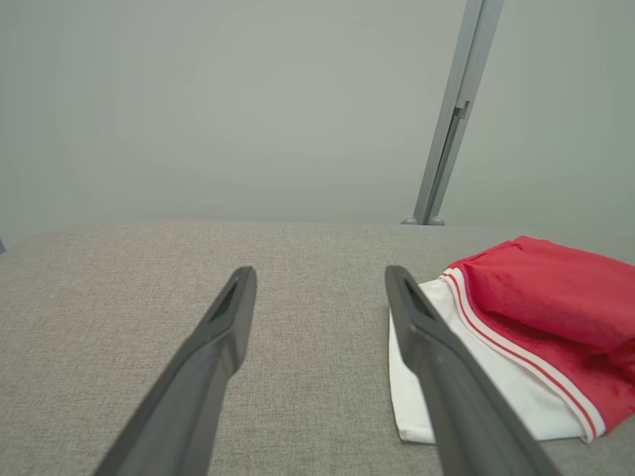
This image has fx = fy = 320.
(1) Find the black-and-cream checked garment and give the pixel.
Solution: I'd need a view that shows the black-and-cream checked garment, and this one doesn't.
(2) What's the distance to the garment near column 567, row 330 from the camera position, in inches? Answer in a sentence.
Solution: The estimated depth of the garment near column 567, row 330 from the camera is 8.8 in.
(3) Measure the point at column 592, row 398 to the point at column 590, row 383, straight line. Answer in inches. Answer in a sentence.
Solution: The distance from the point at column 592, row 398 to the point at column 590, row 383 is 0.7 in.
